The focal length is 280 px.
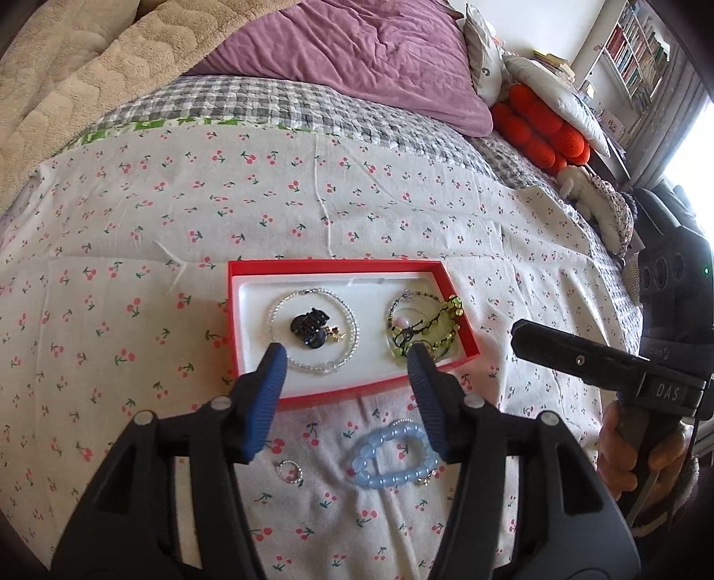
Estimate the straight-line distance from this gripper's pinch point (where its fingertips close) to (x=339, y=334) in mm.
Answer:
59

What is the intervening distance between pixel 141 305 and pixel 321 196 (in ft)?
0.729

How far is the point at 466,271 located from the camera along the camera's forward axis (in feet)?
1.050

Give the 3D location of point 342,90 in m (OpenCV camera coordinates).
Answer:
(-0.005, -0.388, 0.463)

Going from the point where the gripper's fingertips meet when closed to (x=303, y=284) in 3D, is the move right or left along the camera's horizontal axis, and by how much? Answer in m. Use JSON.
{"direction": "left", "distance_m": 0.030}

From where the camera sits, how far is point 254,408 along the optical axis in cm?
7.4

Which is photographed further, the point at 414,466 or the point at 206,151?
the point at 206,151

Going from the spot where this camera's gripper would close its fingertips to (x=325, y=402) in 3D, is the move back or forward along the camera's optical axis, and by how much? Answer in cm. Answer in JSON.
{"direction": "forward", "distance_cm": 4.7}

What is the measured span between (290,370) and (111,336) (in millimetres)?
146

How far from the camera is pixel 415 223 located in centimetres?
31.8

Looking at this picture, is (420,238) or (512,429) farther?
(420,238)

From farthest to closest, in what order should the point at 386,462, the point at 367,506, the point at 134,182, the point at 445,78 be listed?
the point at 445,78 → the point at 134,182 → the point at 386,462 → the point at 367,506

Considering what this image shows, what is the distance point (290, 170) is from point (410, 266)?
187mm

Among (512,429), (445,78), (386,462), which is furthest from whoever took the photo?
(445,78)

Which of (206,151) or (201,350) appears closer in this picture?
(201,350)

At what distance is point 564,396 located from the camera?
259mm

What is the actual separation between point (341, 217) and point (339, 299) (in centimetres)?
11.3

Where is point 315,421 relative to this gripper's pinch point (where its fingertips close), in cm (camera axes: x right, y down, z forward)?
(-2.1, 6.7, 4.9)

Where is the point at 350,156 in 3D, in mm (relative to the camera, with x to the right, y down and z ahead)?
(6, -162, 332)

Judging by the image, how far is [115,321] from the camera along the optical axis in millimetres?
158

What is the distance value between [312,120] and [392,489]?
1.401 ft

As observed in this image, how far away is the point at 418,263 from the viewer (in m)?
0.227

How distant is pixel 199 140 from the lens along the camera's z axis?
257 millimetres

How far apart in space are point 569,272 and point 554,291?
78mm

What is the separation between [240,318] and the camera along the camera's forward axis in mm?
165

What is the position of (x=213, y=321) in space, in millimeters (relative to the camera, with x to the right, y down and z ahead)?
(-99, 30, 189)

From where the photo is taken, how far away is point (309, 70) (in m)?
0.416
